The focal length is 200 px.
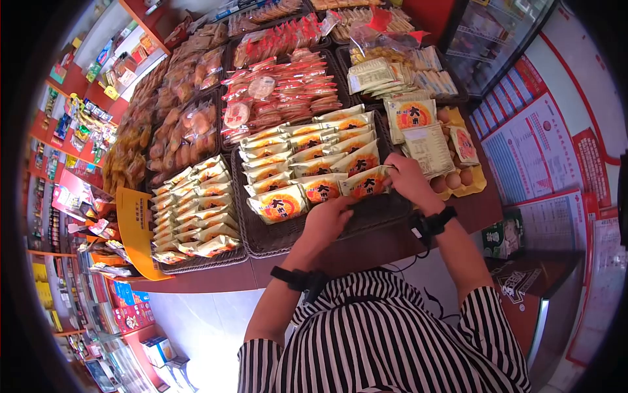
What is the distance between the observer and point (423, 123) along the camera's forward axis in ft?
1.39

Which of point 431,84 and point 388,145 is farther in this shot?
point 431,84

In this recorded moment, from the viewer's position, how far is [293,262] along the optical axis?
324 millimetres

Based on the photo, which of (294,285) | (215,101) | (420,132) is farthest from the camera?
(215,101)

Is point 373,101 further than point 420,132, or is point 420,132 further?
point 373,101

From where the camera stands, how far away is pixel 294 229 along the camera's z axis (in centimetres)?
48.9

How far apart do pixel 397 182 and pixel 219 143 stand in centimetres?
48.6

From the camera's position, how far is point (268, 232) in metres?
0.48

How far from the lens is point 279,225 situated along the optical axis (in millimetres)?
492

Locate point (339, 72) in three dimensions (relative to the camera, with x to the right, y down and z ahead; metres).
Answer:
(0.030, -0.379, 0.508)

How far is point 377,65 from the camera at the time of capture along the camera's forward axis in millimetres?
449

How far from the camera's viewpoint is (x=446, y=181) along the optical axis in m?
0.47

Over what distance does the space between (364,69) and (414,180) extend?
35.4 centimetres

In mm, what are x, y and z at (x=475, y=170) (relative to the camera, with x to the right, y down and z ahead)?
(422, -88, 463)

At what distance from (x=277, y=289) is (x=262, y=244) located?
0.555ft

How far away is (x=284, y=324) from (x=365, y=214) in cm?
30.2

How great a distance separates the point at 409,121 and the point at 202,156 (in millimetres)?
599

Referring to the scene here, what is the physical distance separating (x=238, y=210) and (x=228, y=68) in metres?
0.55

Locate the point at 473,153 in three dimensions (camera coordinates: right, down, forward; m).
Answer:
(0.415, -0.138, 0.457)

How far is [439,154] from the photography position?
1.341 ft

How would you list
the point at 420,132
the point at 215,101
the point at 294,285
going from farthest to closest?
the point at 215,101 → the point at 420,132 → the point at 294,285

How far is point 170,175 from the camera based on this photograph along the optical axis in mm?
535

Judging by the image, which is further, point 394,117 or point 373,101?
point 373,101
